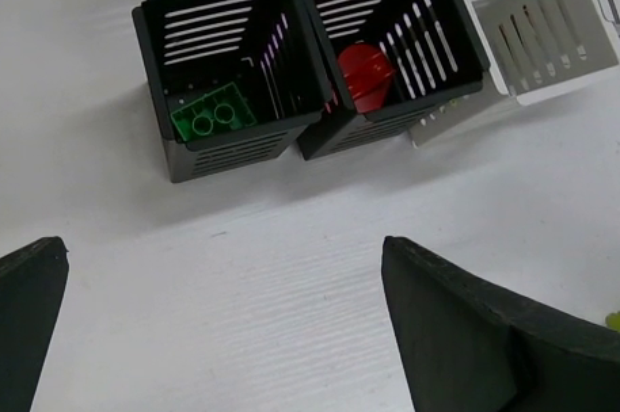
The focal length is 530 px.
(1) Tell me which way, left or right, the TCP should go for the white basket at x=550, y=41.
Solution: Should be right.
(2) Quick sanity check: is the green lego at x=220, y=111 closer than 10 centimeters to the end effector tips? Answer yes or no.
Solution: no
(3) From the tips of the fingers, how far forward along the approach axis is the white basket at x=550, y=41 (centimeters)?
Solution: Close to 19.9 centimeters.
